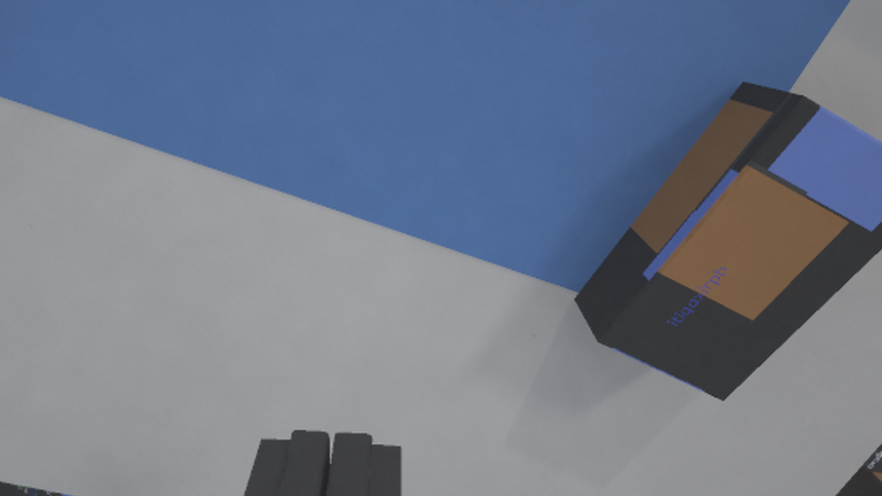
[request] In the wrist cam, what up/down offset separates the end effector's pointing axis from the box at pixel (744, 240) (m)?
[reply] Moving 0.03 m up aligns it.
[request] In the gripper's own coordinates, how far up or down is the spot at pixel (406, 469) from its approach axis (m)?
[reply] Looks like 0.08 m down.
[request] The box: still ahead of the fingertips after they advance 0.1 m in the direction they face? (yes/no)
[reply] No
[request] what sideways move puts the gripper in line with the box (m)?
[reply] Roughly 0.10 m right for the box.
